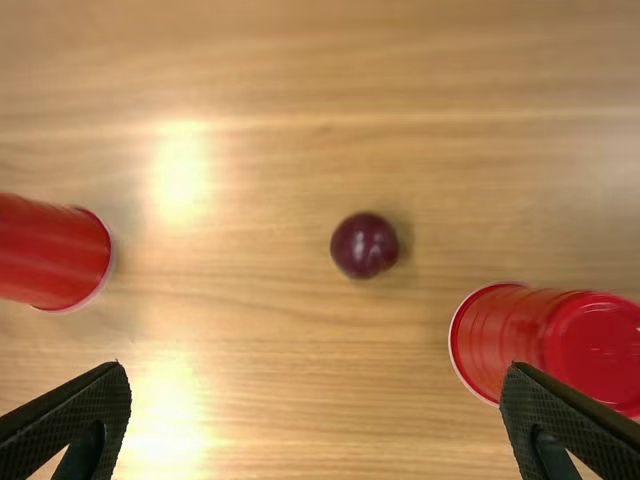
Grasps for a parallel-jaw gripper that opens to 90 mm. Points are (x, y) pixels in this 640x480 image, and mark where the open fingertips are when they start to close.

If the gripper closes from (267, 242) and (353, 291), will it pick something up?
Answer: No

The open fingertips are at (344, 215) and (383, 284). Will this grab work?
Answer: Yes

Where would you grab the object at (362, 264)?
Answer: [[318, 239], [410, 259]]

